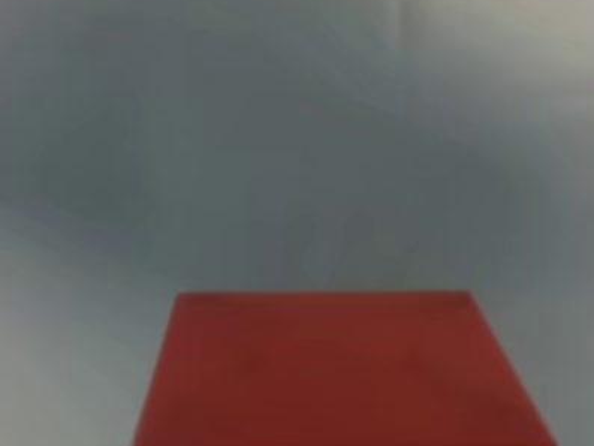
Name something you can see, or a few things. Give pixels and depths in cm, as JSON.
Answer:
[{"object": "red cube", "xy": [343, 430], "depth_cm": 8.7}]

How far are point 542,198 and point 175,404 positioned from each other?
102mm

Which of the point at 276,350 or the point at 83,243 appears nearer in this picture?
the point at 276,350

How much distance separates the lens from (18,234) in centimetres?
18.6

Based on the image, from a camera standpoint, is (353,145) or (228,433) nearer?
(228,433)

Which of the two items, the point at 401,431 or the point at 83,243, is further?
the point at 83,243

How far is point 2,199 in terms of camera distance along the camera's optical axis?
18.3 centimetres

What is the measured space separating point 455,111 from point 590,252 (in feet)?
0.126

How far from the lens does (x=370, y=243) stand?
0.178m

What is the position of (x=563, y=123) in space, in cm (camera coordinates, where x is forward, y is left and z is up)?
(16.6, -4.8, 1.8)

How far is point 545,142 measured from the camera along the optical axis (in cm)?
16.7

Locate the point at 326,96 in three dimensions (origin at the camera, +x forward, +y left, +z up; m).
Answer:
(0.169, -0.006, 0.023)

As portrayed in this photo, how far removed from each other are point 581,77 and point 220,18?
0.213 ft

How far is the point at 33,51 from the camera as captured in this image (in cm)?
17.2

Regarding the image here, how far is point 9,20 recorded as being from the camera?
17.0cm

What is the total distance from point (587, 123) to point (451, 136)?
2.4cm

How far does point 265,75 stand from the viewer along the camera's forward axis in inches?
6.64

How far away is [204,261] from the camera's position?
7.23 inches
